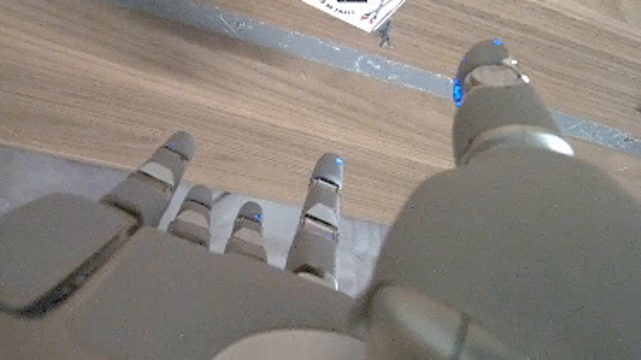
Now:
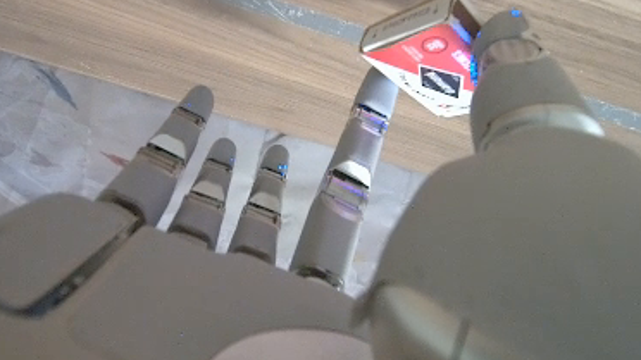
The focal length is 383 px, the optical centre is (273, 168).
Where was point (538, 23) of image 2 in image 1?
[456, 15]
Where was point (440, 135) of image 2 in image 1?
[378, 164]
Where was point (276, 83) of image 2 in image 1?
[222, 121]
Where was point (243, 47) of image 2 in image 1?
[191, 77]
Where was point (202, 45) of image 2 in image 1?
[147, 81]
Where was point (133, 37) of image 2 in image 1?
[71, 79]
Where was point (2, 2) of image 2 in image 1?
out of view
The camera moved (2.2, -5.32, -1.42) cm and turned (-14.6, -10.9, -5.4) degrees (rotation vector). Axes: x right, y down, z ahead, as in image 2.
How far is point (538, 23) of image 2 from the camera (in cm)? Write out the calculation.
Match in image 1: (456, 15)
Lens distortion: small, but non-square pixels can throw off triangulation
Depth by eye ≈ 17.7 cm
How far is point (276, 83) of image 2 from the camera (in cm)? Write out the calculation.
Match in image 1: (222, 121)
Lens distortion: small, but non-square pixels can throw off triangulation
Depth by eye ≈ 32.4 cm
